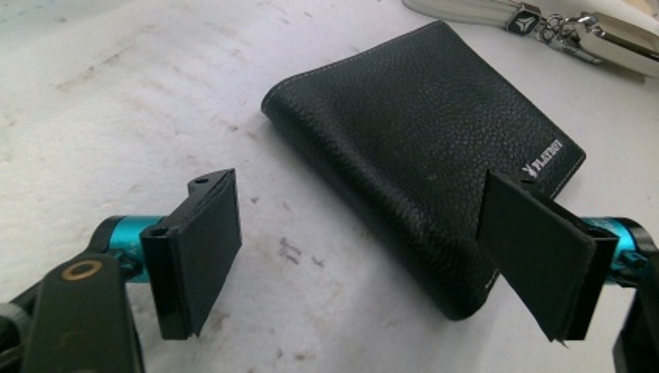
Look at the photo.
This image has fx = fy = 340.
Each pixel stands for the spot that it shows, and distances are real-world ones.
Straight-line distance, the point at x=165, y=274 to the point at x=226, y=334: 0.039 m.
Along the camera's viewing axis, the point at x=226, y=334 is 0.093 m out.
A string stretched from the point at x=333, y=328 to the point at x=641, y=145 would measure 0.210 m.
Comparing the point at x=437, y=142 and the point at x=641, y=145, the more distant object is the point at x=641, y=145.
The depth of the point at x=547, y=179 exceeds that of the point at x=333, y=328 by 0.035 m.
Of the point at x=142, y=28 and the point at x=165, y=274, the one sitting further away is the point at x=142, y=28.
